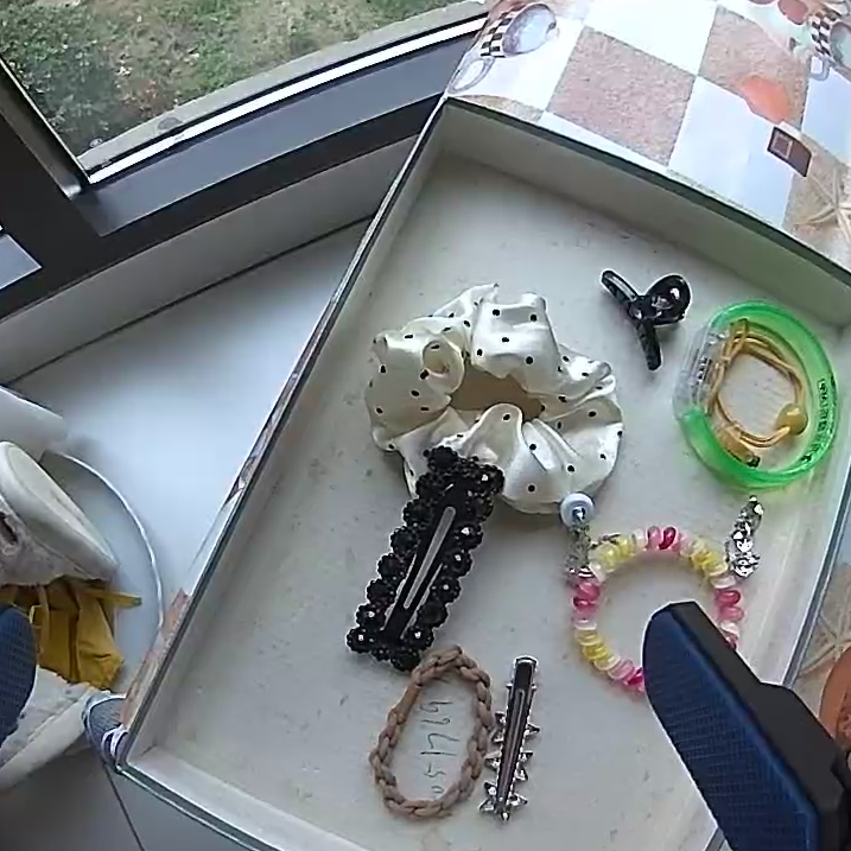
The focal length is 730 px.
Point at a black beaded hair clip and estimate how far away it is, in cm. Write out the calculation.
Position in the image: (431, 551)
Edges: (383, 660), (469, 459)
Span in the image = √((469 − 383)² + (660 − 459)²) = 219 px
Actual span ≈ 7.9 cm
Distance = focal length × actual span / span in the image = 730 × 7.9 / 219 = 26.3 cm
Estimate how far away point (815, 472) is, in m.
0.261
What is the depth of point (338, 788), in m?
0.250
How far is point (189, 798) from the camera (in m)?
0.231
